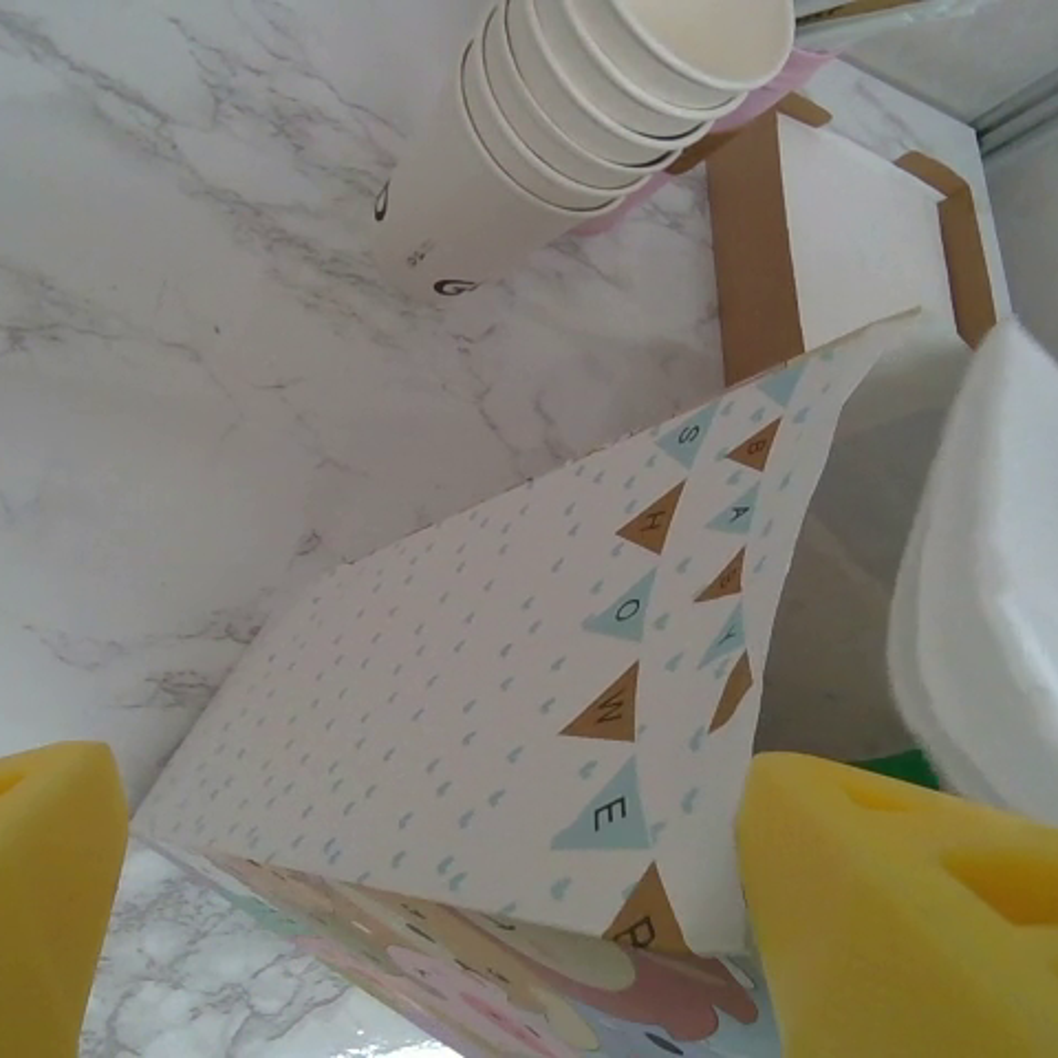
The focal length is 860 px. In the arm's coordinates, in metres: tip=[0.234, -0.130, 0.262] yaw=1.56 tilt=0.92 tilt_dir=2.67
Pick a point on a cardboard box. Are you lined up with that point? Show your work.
Cardboard box: pixel (468, 765)
Spot straight below the gripper: (83, 777)
Offset right in the image ≈ 0.030 m
Offset up in the image ≈ 0.003 m
Image right, in the arm's axes = (cos(yaw), sin(yaw)) = (cos(1.56), sin(1.56)) = (0.011, 1.000)
Image up, in the arm's axes = (-sin(yaw), cos(yaw)) = (-1.000, 0.011)
Move = offset right × image right + offset up × image up = 0.030 × (0.011, 1.000) + 0.003 × (-1.000, 0.011) = (-0.003, 0.030) m
Goal = tip + move = (0.234, -0.130) + (-0.003, 0.030) = (0.231, -0.100) m
Distance to move = √((-0.003)² + 0.030²) = 0.030 m
Lined up (within 0.02 m)? 0.030 ≥ 0.02, so no
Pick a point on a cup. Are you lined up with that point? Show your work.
Cup: pixel (695, 54)
Spot straight below the gripper: (83, 777)
Offset right in the image ≈ 0.125 m
Offset up in the image ≈ 0.216 m
Image right, in the arm's axes = (cos(yaw), sin(yaw)) = (cos(1.56), sin(1.56)) = (0.011, 1.000)
Image up, in the arm's axes = (-sin(yaw), cos(yaw)) = (-1.000, 0.011)
Move = offset right × image right + offset up × image up = 0.125 × (0.011, 1.000) + 0.216 × (-1.000, 0.011) = (-0.215, 0.127) m
Goal = tip + move = (0.234, -0.130) + (-0.215, 0.127) = (0.019, -0.003) m
Distance to move = √((-0.215)² + 0.127²) = 0.250 m
Lined up (within 0.02 m)? 0.250 ≥ 0.02, so no
